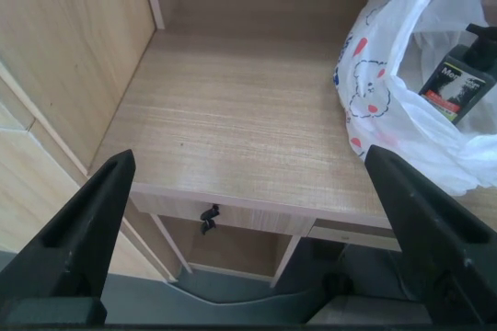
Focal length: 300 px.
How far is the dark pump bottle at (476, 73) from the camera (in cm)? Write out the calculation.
Real span: about 5.5 cm
Opposite edges: (448, 52), (492, 86)
Span in pixels = sqrt((492 - 448)^2 + (86 - 52)^2) = 56 px
Distance = focal length * real span / span in pixels = 300 * 5.5 / 56 = 29.5 cm
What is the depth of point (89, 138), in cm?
35.7
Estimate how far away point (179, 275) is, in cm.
90.3
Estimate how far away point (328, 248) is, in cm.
92.9
